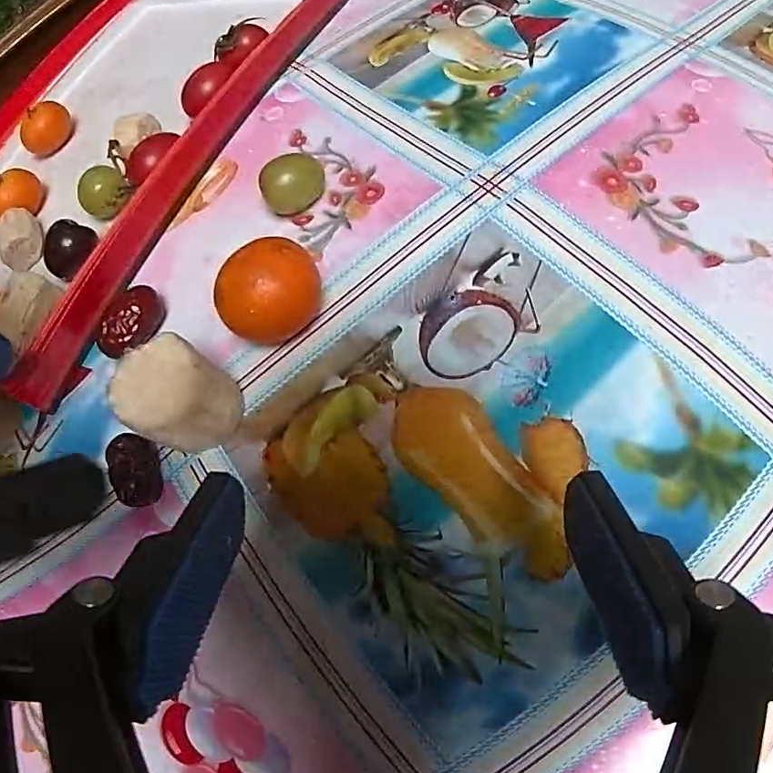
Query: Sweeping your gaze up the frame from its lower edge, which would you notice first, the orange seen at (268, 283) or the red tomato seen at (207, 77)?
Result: the orange
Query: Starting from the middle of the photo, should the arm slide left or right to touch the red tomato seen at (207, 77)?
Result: left
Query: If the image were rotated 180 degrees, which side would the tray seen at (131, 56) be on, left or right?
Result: right
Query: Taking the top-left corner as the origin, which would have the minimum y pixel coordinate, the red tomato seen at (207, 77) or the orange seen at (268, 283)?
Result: the red tomato
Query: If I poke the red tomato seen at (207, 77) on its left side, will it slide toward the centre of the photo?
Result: yes
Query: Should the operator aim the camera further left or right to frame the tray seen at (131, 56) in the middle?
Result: left
